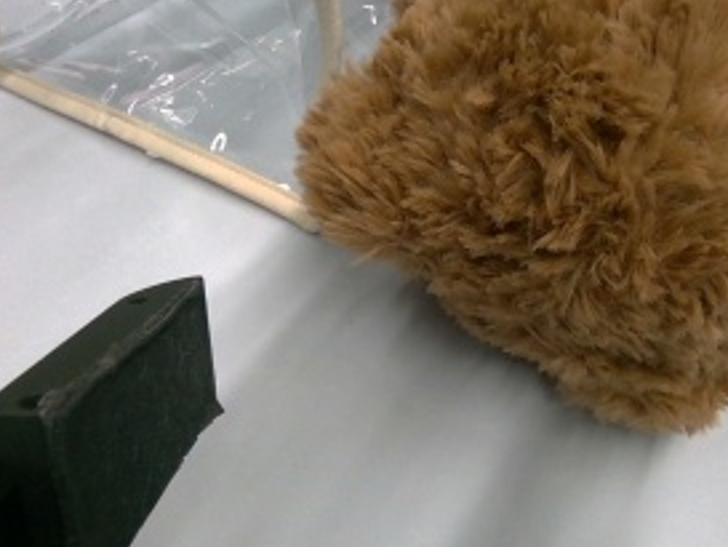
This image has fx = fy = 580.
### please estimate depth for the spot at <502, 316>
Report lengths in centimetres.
14.4 cm

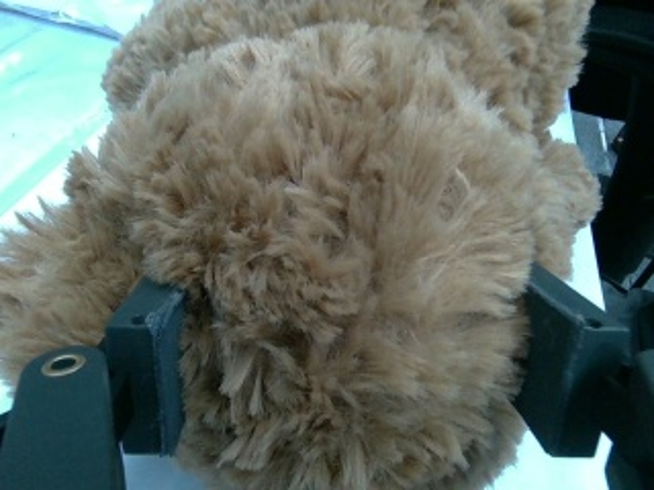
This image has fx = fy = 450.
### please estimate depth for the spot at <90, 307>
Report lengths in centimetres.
8.3 cm

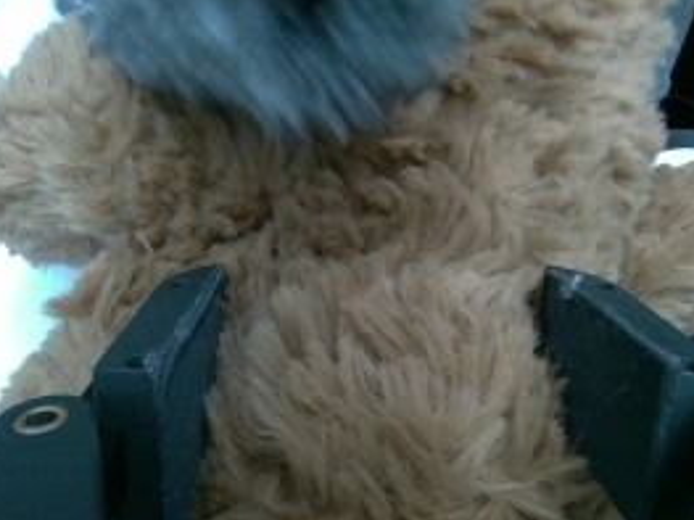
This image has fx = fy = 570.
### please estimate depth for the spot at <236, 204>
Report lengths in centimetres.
11.7 cm

